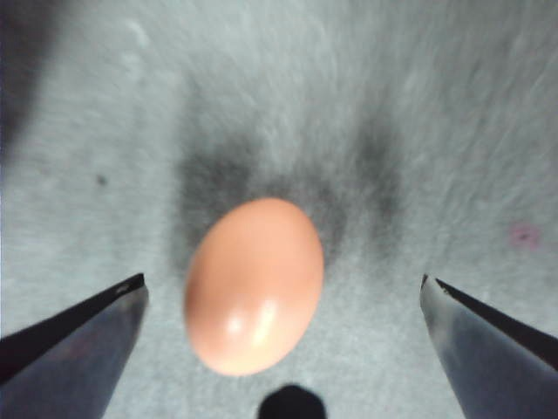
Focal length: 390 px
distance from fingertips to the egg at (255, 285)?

approximately 0.019 m

